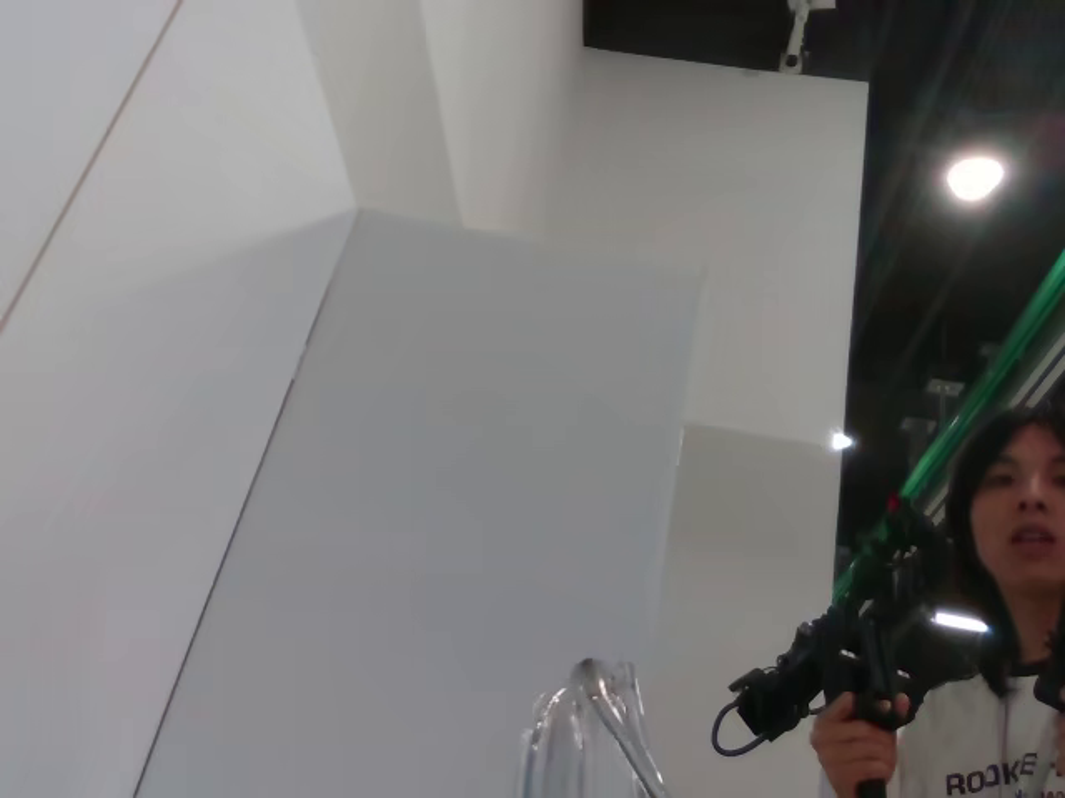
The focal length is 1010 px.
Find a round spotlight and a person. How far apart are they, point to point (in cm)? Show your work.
Round spotlight: pixel (977, 173), depth ≈ 351.6 cm
Person: pixel (1014, 551), depth ≈ 109.7 cm
Difference across the image ≈ 140.8 cm
Depth difference = 351.6 - 109.7 = 241.9 cm
Distance = √(difference across the image² + depth difference²) = √(140.8² + 241.9²) = 279.9 cm
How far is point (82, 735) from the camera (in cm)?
73.9
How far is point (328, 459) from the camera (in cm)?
98.1
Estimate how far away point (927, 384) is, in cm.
455.8
